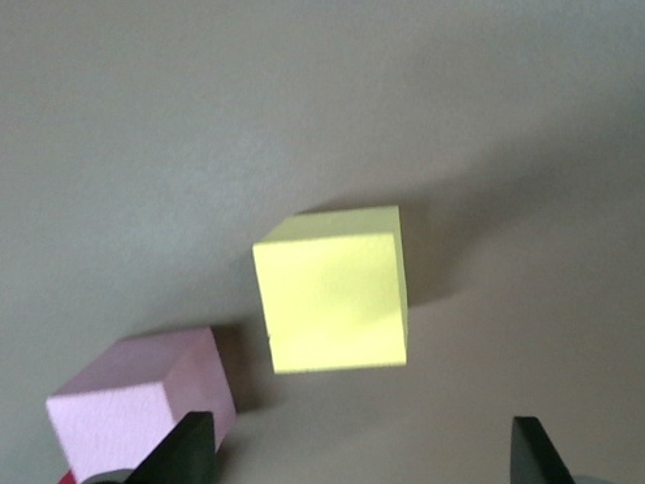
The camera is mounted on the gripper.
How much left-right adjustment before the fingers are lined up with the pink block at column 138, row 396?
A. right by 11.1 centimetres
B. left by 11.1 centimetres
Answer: B
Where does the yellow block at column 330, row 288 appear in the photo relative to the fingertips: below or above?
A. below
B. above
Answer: B
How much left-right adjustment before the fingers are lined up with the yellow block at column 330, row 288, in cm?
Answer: Left by 1.7 centimetres
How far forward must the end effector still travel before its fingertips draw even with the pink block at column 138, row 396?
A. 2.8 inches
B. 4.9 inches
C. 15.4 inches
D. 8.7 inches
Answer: A
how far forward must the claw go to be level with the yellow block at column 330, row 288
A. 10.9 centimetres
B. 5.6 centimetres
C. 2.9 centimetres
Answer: B
